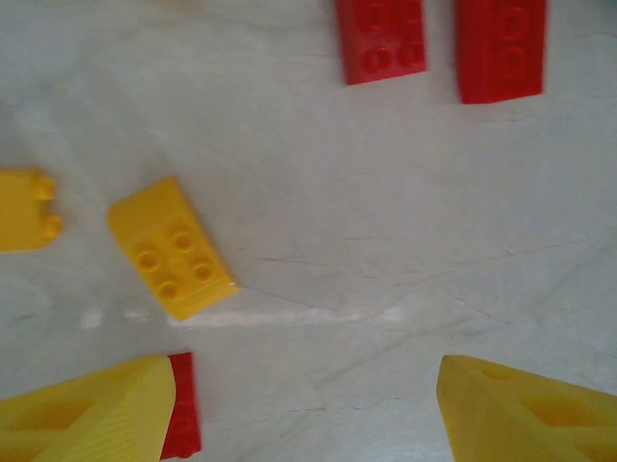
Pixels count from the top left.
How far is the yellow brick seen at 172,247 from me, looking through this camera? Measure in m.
Close to 0.157 m.

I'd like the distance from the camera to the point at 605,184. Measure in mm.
I'd estimate 232 mm.

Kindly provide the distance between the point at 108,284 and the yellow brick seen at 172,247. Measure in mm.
Estimated: 44 mm.

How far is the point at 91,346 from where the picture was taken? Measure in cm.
It's about 18.2 cm away.

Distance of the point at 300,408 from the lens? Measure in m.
Depth: 0.225 m.

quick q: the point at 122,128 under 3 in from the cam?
No.

